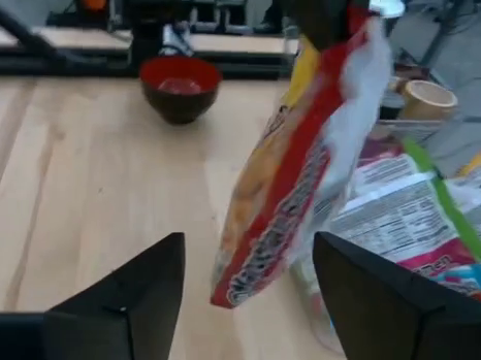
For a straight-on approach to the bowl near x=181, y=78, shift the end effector 6.6 centimeters to the left and 3.3 centimeters up.
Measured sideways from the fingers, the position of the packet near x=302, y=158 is 2.2 centimeters to the right.
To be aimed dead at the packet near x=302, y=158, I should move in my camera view up.
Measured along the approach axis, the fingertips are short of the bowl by 43.1 centimeters.
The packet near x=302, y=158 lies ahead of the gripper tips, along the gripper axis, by 2.7 centimeters.
